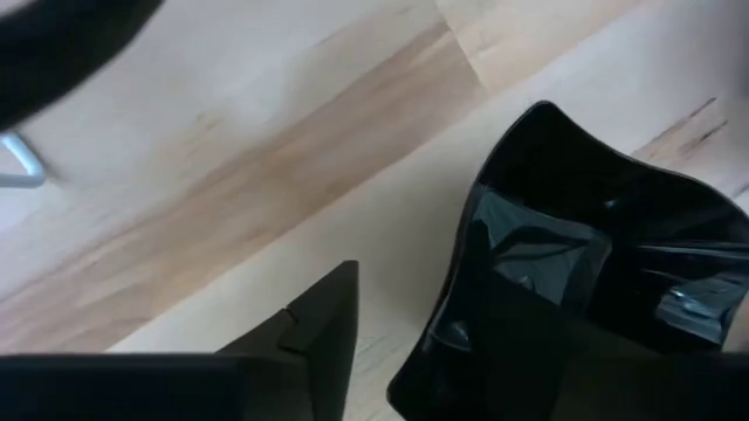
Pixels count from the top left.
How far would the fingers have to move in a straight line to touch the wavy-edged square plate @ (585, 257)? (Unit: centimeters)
5.0 centimetres
